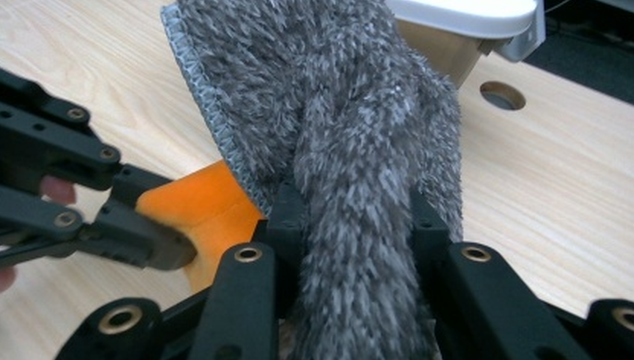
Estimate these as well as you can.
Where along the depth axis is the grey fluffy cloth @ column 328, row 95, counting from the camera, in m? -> 0.093 m
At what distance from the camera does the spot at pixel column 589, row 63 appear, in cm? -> 160.3 cm
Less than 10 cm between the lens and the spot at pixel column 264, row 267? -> yes
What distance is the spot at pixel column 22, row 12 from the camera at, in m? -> 0.375 m
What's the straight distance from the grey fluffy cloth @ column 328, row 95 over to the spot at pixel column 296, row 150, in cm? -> 1.8 cm
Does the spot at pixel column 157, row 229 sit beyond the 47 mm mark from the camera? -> yes
